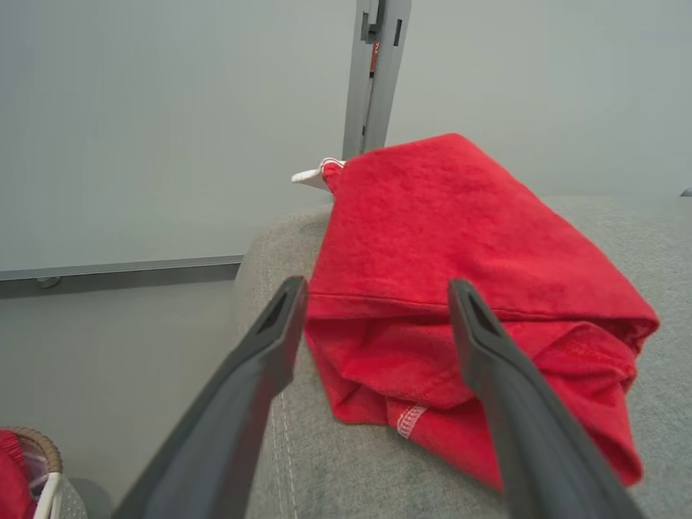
What's the distance from my viewpoint to point (224, 244)? Use centimetres. No need to be exact.
=> Roughly 69 cm.
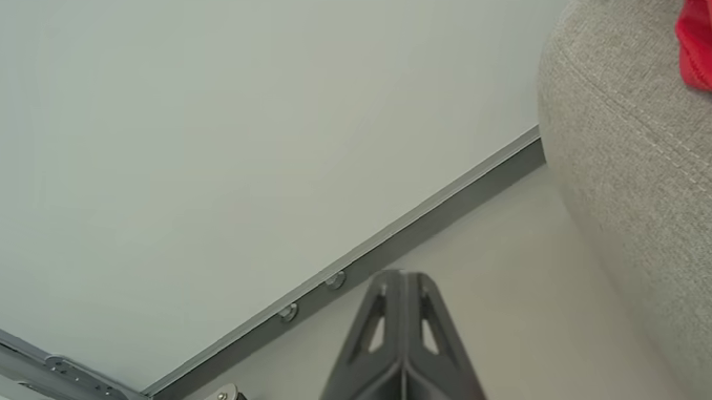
What's the distance from my viewpoint to point (516, 275)? Use centimetres. No need to be exact.
=> Roughly 65 cm.
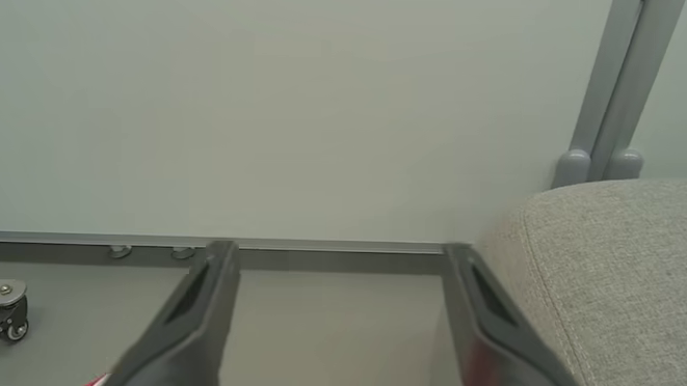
What's the distance from my viewpoint to point (151, 155)? Use centimetres. No need to be exact.
=> Roughly 68 cm.
